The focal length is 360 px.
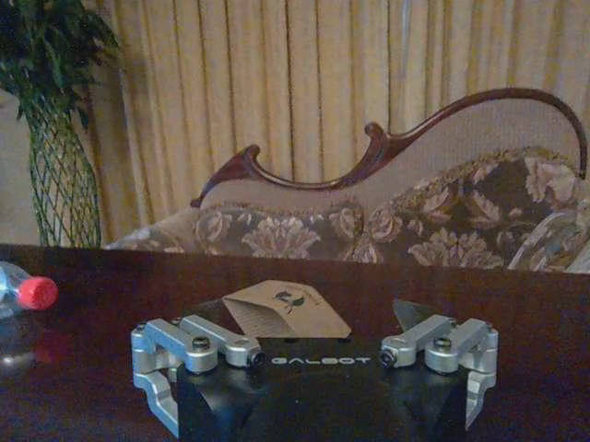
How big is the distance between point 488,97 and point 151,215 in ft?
6.982

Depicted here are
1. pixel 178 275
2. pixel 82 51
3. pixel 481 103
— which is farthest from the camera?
pixel 82 51

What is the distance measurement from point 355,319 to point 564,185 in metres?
1.196

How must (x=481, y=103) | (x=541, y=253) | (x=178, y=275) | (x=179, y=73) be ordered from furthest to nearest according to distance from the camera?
(x=179, y=73) > (x=481, y=103) > (x=541, y=253) > (x=178, y=275)

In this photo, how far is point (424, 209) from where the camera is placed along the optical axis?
130.1 centimetres

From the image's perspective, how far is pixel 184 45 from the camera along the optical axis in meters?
2.153

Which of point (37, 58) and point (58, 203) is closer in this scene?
point (37, 58)

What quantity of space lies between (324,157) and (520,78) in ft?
3.519

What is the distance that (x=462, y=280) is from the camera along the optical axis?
410 millimetres

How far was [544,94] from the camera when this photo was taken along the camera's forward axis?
1.365 metres

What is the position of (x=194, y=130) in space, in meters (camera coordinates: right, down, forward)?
(-0.619, -0.592, 2.297)

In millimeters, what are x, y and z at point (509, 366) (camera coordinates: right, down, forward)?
(164, 108, 268)

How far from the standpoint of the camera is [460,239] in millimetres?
1248

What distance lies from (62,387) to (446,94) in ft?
6.790

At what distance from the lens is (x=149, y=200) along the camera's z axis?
2.497 metres

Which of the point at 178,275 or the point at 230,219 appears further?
the point at 230,219

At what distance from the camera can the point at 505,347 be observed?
291mm

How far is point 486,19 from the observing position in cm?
177.6

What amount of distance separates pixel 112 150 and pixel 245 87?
1.052m

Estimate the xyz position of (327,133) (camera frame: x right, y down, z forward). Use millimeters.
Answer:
(213, -525, 2103)

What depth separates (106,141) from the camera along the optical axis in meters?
2.454

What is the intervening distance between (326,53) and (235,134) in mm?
713

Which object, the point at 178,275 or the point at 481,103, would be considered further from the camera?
the point at 481,103
